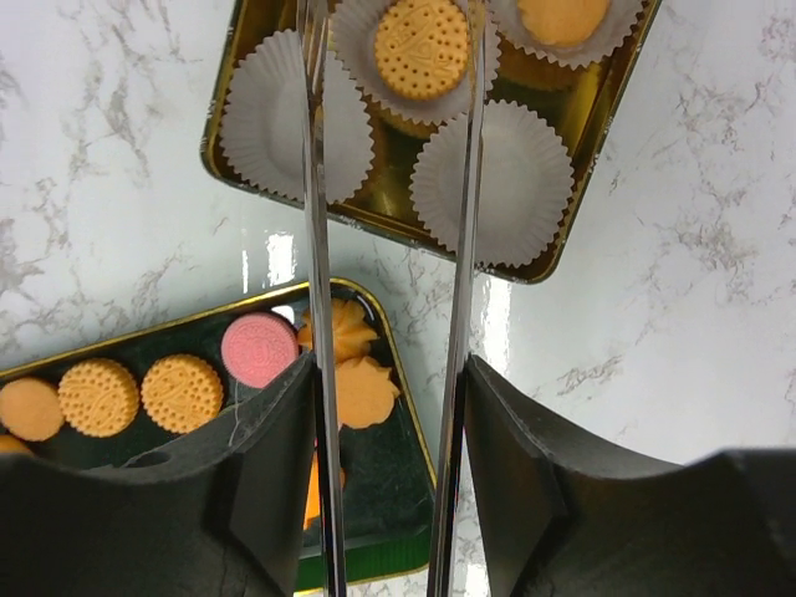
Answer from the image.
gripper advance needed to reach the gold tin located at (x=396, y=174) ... 12cm
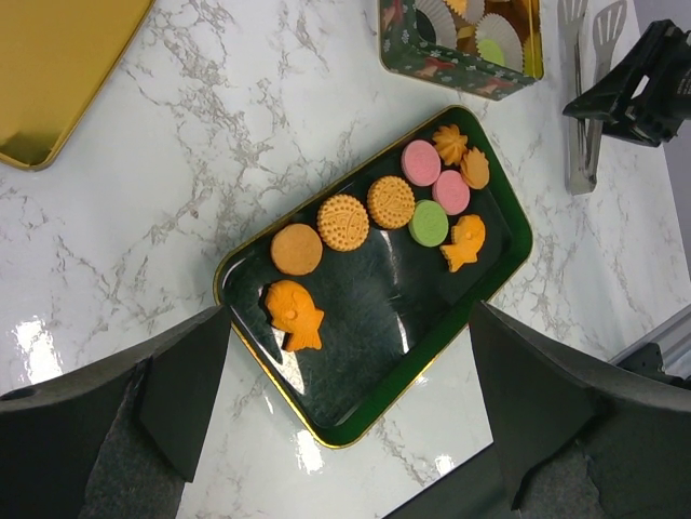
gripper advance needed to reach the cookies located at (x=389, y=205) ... 20cm
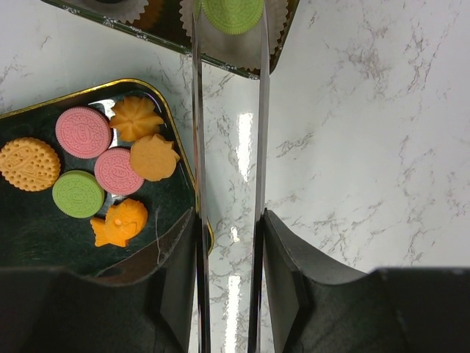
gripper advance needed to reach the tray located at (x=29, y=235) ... 6cm
